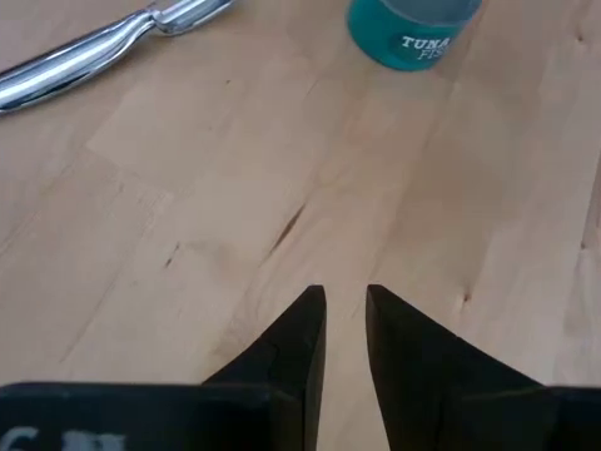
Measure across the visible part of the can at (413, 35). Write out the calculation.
Real span ≈ 5.6 cm
Endpoints: (351, 35), (457, 35)
Span in the image = 457 - 351 = 106 px
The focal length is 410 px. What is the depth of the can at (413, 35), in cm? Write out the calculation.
Depth = focal length * real span / span in the image = 410 * 5.6 / 106 = 21.7 cm
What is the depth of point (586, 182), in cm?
22.3
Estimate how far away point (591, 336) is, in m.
0.193
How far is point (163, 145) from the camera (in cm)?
18.5
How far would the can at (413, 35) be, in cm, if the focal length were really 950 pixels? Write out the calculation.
Depth = focal length * real span / span in the image = 950 * 5.6 / 106 = 50.2 cm
